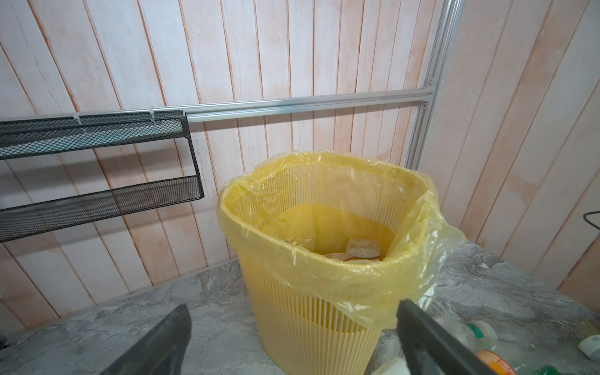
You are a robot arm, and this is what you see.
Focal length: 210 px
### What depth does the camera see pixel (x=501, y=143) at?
Pixel (x=501, y=143) sits about 56.3 cm away.

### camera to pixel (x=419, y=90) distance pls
Approximately 63.2 cm.

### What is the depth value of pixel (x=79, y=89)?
36.1 cm from the camera.

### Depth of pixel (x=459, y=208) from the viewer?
69.1 cm or so.

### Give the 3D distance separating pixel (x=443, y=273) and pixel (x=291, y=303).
Close to 47.8 cm.

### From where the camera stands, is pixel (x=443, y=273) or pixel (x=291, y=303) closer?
Looks like pixel (x=291, y=303).

